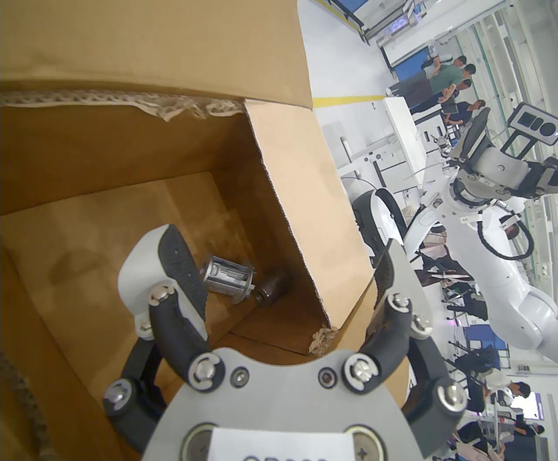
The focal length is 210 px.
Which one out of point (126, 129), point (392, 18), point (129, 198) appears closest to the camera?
point (126, 129)

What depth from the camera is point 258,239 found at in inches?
13.22

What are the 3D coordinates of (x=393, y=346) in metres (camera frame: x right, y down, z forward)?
(0.038, 0.040, 0.070)

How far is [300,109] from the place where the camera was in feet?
0.75

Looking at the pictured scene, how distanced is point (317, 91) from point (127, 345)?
253.4 cm

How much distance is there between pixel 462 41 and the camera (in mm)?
4579

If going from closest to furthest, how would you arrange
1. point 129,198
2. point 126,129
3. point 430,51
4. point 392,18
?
point 126,129 → point 129,198 → point 392,18 → point 430,51

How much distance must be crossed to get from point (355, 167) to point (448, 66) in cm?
426.2

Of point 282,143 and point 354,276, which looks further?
point 354,276

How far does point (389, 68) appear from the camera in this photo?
5.13 meters

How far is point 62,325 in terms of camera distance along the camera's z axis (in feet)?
0.57

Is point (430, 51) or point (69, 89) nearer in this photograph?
point (69, 89)

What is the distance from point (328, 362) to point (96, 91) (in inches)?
6.51

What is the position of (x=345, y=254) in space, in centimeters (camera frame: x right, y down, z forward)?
(7.2, 2.7, 24.4)

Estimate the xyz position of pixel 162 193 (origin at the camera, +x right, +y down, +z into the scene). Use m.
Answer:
(-0.152, -0.048, 0.257)

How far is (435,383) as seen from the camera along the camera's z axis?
0.219ft

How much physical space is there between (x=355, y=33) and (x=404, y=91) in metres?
1.47

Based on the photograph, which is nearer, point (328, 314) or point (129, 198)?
point (328, 314)

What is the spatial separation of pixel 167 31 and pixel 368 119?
11.627ft

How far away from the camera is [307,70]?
0.768 ft

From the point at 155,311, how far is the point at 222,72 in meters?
0.17

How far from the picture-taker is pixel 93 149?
0.469 ft

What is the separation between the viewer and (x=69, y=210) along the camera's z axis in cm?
19.2
